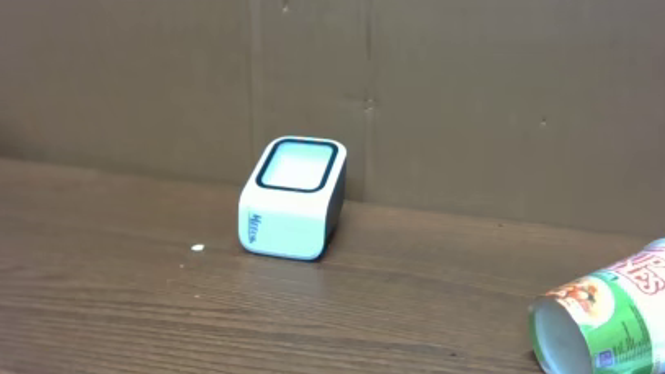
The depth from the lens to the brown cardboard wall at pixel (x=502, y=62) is 22.1 inches.
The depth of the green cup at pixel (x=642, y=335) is 12.7 inches.
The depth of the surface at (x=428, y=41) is 22.6 inches.
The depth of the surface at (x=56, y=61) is 29.0 inches.
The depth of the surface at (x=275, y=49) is 24.9 inches.
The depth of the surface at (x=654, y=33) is 20.0 inches.
